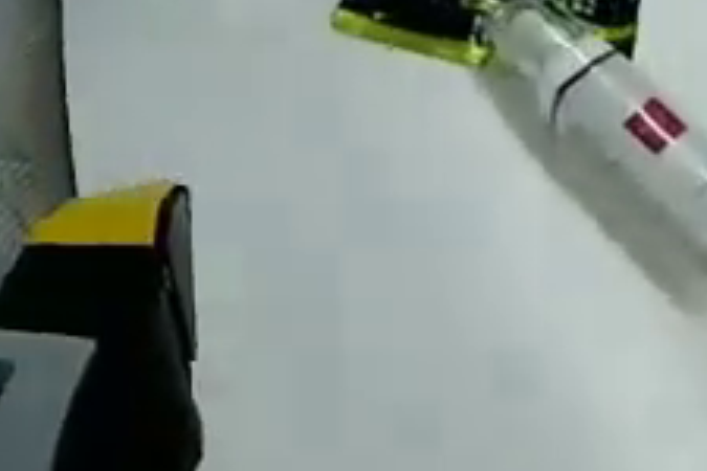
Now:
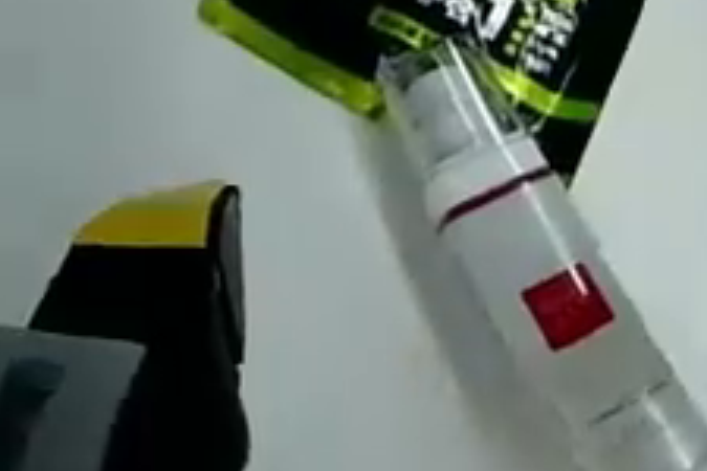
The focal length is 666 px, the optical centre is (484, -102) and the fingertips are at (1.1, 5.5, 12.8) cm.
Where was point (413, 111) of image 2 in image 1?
[517, 37]
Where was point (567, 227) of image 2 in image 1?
[638, 81]
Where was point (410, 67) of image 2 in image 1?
[505, 16]
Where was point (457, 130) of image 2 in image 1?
[549, 40]
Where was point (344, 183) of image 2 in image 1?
[470, 110]
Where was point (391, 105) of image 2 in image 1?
[498, 43]
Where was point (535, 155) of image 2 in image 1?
[604, 46]
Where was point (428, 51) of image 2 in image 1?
[515, 5]
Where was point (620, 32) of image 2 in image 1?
out of view
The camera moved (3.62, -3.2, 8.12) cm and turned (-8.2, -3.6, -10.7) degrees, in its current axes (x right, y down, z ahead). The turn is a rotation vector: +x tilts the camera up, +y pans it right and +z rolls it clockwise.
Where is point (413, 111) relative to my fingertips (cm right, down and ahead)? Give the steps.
Match in image 1: (517, 37)
Lens distortion: small
Corrected for the turn = (517, 37) rotated by (8.2, 3.6, 10.7) degrees = (541, -52)
Disparity in y = -52 − 111 = -163 px
Pixels from centre = -52 − (-102) = 50 px
Depth = (focal length × move down − pixels from centre × move ahead) / disparity = (666 × (-3.2) − 50 × 8.12) / (-163) = (-2131.2 − 406) / (-163) = -2537.2 / (-163) = 15.6 cm
Right of the camera ≈ -1.7 cm
Down from the camera ≈ 5.2 cm
Offset = (right, down, depth) − fingertips = (-1.7, 5.2, 15.6) − (1.1, 5.5, 12.8) = (-2.8, -0.3, 2.8) cm
Between the fingers? no
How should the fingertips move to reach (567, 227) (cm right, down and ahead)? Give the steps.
Match in image 1: (638, 81)
Lens distortion: too large to triangulate
Estimated depth ≈ 13.0 cm
Right of the camera ≈ 1.8 cm
Down from the camera ≈ 7.1 cm
Offset = (right, down, depth) − fingertips = (1.8, 7.1, 13.0) − (1.1, 5.5, 12.8) = (0.7, 1.6, 0.2) cm
Between the fingers? maybe
